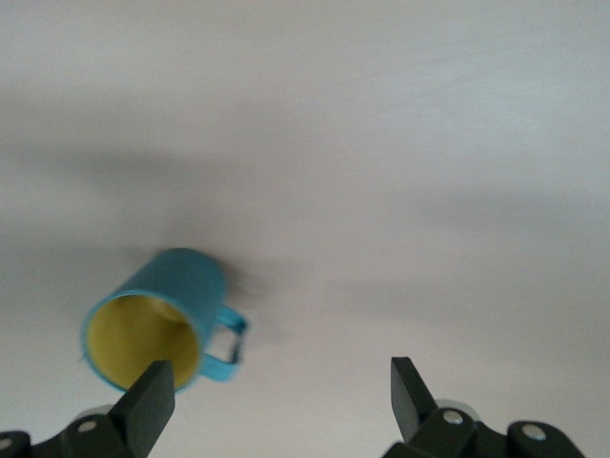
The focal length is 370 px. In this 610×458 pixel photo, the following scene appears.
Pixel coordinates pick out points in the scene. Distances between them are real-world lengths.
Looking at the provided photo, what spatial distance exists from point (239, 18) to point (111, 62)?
108mm

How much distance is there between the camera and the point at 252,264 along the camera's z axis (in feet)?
1.100

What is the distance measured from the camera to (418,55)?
292mm

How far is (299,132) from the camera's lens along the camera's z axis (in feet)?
1.005

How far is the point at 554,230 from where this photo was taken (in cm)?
33.0

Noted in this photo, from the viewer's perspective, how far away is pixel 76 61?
0.292 meters

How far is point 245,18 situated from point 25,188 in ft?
0.779

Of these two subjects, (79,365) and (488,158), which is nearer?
(488,158)

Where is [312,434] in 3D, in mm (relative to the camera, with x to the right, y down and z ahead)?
(5, 214, 385)

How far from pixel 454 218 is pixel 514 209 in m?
0.054

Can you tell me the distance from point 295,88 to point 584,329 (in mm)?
356

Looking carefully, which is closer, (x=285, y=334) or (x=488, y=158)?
(x=488, y=158)

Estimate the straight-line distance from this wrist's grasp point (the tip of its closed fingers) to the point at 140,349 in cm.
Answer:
17.5

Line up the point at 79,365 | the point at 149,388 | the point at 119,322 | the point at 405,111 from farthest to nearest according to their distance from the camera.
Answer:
the point at 79,365 → the point at 405,111 → the point at 119,322 → the point at 149,388

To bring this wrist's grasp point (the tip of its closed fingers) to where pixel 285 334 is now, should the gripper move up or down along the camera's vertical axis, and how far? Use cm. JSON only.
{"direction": "down", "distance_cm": 4.0}

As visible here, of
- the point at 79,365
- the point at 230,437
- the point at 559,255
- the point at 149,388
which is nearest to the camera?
the point at 149,388

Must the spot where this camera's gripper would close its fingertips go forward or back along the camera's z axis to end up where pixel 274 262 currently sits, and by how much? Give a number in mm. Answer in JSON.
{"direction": "forward", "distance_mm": 172}

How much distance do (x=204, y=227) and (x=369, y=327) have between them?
180 mm

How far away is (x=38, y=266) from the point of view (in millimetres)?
336

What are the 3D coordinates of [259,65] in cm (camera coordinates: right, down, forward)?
(-3.8, -13.1, 29.2)

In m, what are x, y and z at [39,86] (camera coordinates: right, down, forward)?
(-0.218, -0.117, 0.297)

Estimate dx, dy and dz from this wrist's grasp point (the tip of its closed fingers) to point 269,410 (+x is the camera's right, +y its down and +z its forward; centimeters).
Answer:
(-2.8, 12.5, 21.4)

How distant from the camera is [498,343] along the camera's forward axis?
1.179 ft

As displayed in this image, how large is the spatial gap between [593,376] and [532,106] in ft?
0.914

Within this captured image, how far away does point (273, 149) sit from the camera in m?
0.309

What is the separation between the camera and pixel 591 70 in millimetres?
296

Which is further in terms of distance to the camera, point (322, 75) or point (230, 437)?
point (230, 437)
